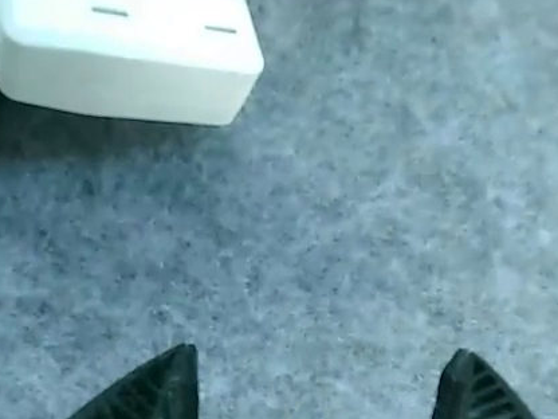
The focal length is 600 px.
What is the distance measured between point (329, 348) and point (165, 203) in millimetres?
52

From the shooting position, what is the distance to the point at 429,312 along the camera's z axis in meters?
0.148

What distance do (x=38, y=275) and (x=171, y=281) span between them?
30 millimetres

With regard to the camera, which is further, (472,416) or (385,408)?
(385,408)

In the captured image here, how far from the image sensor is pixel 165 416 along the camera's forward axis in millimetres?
104

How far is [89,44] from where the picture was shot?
4.17 inches

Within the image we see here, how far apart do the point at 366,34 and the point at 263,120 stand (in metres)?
0.033

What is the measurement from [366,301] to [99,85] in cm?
7.8

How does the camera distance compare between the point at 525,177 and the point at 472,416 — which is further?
the point at 525,177

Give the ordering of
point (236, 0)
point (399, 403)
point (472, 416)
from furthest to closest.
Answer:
point (399, 403)
point (236, 0)
point (472, 416)

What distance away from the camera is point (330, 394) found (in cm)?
14.4

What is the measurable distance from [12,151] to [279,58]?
66mm

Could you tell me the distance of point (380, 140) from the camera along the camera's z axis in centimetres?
14.9

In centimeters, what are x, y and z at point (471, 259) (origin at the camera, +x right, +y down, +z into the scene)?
(4.7, 1.2, 15.0)

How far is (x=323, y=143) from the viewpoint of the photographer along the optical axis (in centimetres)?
14.7

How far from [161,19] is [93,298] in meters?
0.064

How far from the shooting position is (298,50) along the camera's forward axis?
0.148 meters

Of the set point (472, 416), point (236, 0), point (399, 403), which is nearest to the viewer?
point (472, 416)

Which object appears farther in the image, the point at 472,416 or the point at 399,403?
the point at 399,403

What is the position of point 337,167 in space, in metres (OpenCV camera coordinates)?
(0.014, -0.010, 0.147)

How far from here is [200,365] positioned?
14.0 centimetres

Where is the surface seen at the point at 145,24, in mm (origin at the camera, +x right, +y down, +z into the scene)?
(-24, -34, 112)

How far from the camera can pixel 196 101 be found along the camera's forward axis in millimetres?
122
